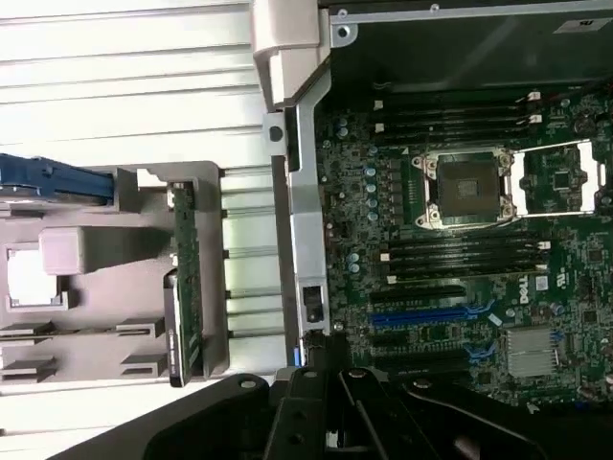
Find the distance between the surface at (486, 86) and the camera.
About 346 mm.
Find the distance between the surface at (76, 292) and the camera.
About 360 mm.
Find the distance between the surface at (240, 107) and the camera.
About 363 mm.
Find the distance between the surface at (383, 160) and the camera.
About 350 mm.
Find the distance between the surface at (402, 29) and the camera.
About 213 mm.
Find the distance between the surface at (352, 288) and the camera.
About 353 mm.
